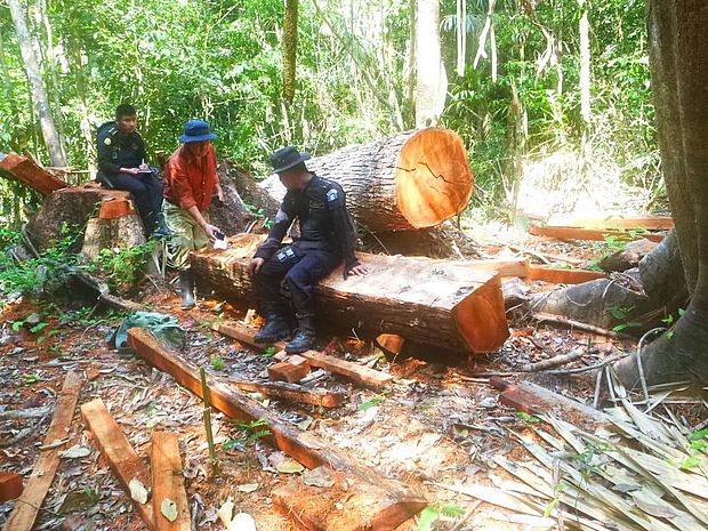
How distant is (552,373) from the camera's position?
349 centimetres

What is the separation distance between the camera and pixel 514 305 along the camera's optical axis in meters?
4.59

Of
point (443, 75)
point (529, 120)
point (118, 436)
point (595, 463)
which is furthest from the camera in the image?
point (529, 120)

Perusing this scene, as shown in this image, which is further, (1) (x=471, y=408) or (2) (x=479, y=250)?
(2) (x=479, y=250)

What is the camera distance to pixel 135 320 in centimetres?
444

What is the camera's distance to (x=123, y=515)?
94.8 inches

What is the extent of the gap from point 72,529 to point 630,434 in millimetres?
2813

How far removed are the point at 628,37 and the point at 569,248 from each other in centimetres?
549

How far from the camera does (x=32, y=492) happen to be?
100 inches

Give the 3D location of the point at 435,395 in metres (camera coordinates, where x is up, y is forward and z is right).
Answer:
(-0.89, 3.38, 0.56)

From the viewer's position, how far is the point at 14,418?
3.30 m

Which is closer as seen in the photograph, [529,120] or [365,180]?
[365,180]

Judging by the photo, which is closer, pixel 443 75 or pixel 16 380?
pixel 16 380

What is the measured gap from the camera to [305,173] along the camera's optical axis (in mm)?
4480

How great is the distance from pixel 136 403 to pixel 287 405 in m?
1.07

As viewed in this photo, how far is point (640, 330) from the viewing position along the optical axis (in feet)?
12.9

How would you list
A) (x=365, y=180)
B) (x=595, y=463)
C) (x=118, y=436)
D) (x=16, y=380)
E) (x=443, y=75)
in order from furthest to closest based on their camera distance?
(x=443, y=75), (x=365, y=180), (x=16, y=380), (x=118, y=436), (x=595, y=463)

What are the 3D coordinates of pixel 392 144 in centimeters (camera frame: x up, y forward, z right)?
(134, 548, 42)

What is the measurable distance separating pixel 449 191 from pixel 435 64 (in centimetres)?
291

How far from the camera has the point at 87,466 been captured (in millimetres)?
2803

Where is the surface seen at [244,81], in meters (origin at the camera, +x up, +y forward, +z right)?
(3.58, 9.66, -2.13)

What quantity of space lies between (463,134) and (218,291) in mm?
7688

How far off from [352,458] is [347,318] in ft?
5.70
